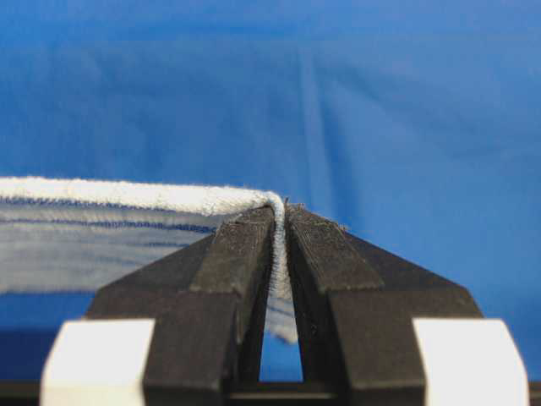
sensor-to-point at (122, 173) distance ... 13.1 inches
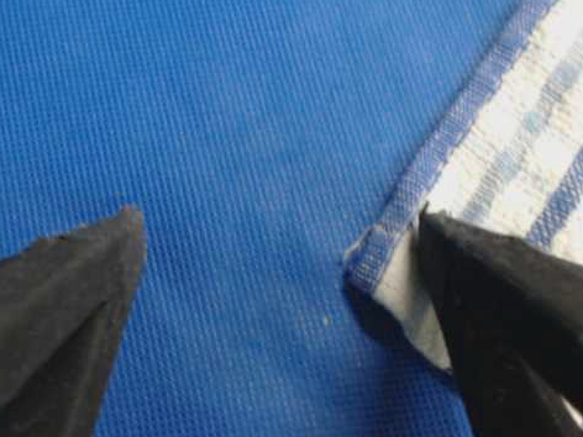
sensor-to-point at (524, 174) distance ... 6.6 inches
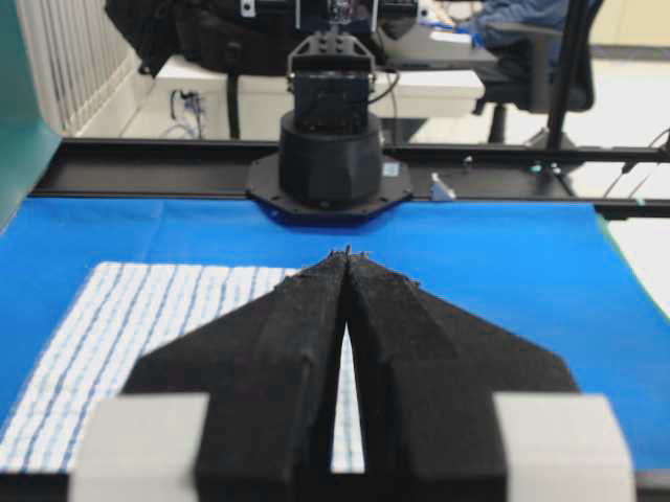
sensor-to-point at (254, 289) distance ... 26.3 inches
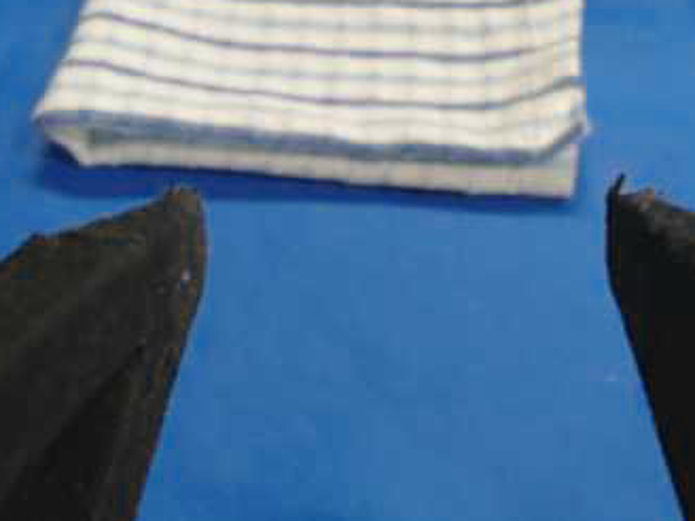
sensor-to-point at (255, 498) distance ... 14.6 inches
